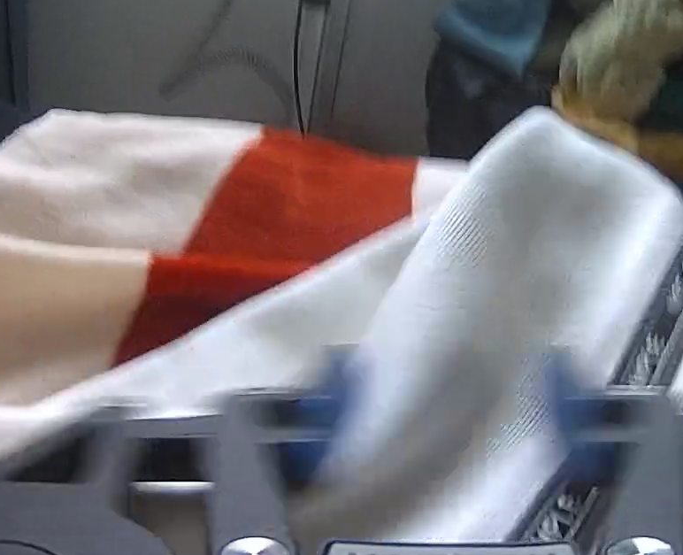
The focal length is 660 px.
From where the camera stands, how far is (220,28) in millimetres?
1394

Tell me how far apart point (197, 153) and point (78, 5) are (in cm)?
140.0

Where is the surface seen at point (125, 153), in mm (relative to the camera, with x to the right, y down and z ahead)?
(-100, -54, 286)

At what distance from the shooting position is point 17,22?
1.403 meters

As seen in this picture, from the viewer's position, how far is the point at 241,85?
57.11 inches

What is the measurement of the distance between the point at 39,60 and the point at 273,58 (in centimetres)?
64.2

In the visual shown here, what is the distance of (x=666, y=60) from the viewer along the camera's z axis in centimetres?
92.2

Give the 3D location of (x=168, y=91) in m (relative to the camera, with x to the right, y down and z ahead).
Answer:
(-0.423, -0.428, 1.488)

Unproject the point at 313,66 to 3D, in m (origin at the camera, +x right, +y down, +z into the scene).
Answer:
(-0.062, -0.410, 1.247)

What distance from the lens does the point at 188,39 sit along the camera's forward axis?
142.4 centimetres

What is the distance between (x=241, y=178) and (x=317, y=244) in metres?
0.051

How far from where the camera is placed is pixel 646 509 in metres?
0.066

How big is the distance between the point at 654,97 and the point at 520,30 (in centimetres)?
30.9

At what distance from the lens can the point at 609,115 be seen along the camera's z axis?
958 millimetres

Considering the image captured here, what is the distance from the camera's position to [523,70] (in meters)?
1.065

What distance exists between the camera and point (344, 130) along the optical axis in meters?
1.475
